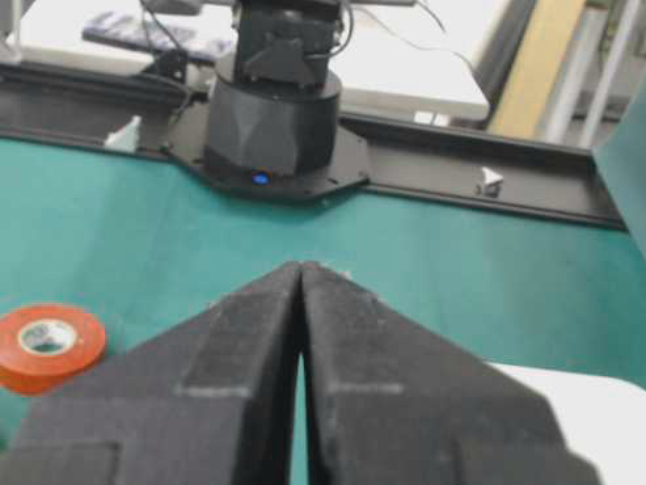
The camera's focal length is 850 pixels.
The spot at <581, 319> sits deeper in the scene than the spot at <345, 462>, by 62 cm.
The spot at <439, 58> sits 137 cm from the camera.
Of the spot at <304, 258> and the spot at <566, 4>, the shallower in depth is the spot at <304, 258>.
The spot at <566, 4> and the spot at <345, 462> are 275 cm apart.
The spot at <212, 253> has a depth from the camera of 69 cm.
